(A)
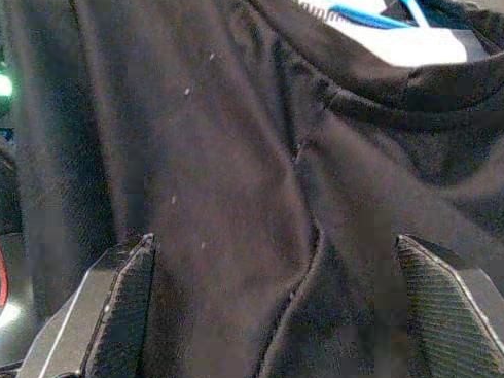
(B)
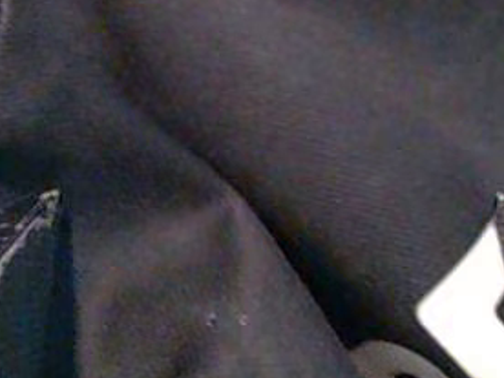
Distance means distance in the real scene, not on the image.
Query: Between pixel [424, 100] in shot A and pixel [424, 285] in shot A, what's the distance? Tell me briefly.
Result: I'd say 7.1 cm.
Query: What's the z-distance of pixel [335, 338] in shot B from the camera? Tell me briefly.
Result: I'd estimate 10.6 cm.
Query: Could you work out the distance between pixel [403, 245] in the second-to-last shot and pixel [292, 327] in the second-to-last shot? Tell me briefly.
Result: Roughly 3.1 cm in a straight line.
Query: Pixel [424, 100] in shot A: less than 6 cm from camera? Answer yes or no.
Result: no
